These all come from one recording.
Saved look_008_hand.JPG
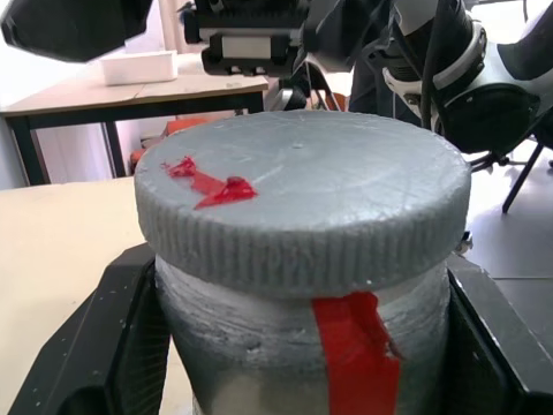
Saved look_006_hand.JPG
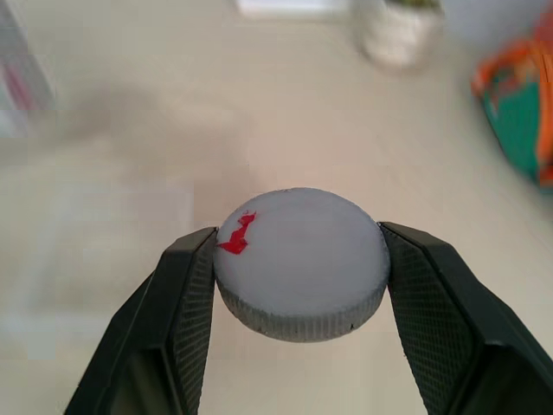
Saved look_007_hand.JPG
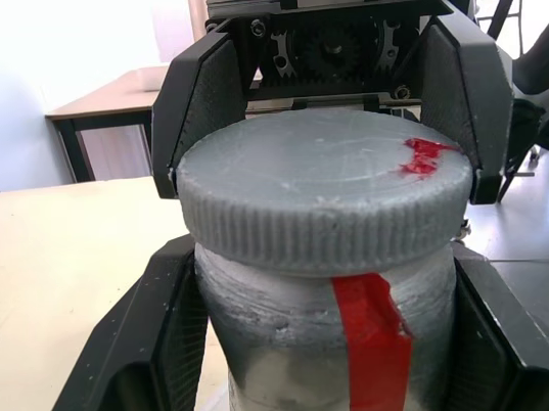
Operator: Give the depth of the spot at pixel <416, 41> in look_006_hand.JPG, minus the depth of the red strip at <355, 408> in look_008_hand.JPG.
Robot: 40.3 centimeters
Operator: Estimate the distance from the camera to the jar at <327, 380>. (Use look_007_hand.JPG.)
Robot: 6.3 centimeters
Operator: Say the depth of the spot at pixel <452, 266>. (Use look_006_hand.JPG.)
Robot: 7.1 centimeters
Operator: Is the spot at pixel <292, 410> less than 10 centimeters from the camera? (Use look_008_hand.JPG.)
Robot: Yes
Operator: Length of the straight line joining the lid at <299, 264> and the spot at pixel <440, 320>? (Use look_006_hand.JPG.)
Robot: 3.4 centimeters
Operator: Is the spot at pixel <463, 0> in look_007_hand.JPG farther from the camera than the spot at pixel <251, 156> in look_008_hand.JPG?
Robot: Yes
